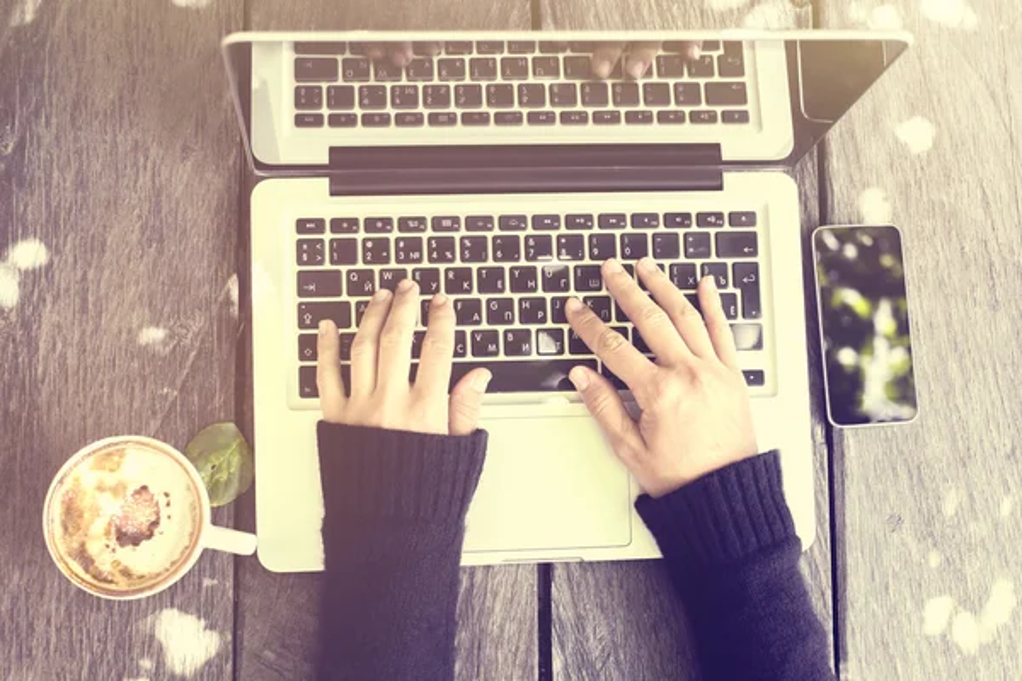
What's the as-the-crow-flies distance from the white coffee cup at (111, 489) to the laptop at (530, 240) (inches)? Digits only. 10.9
Depth to the white coffee cup, please. In inches, please. Digits only. 27.6
What's the distance to the laptop keyboard at (518, 280) from the camera position (inches)? Digits only. 29.2
From this vantage point, how far off is the smartphone (inches)? Digits only. 30.1
For this image, determine the depth of the laptop. In inches, please. Digits only. 29.3
